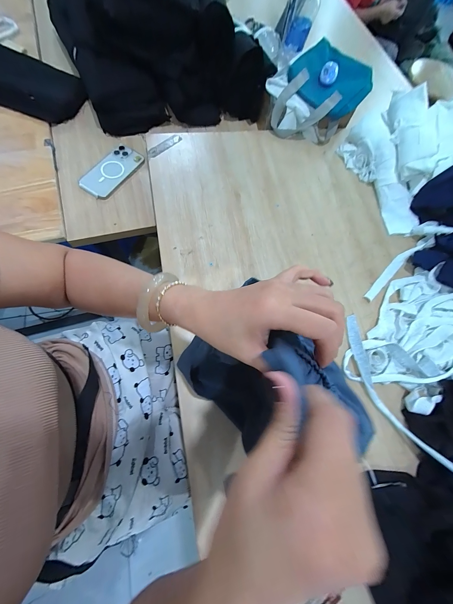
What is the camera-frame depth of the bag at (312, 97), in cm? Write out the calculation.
Edges: (341, 52), (281, 138)
Actual size parallel to the image plane ≈ 27.8 cm
Size in pixels = √((341 − 281)² + (138 − 52)²) = 105 px
Focal length ≈ 240 px
Depth = focal length × actual size ÷ size in pixels = 240 × 27.8 ÷ 105 = 63.5 cm
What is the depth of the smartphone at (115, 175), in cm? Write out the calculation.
Edges: (88, 193), (134, 150)
Actual size parallel to the image plane ≈ 15.4 cm
Size in pixels = √((134 − 88)² + (193 − 150)²) = 63 px
Depth = focal length × actual size ÷ size in pixels = 240 × 15.4 ÷ 63 = 58.7 cm
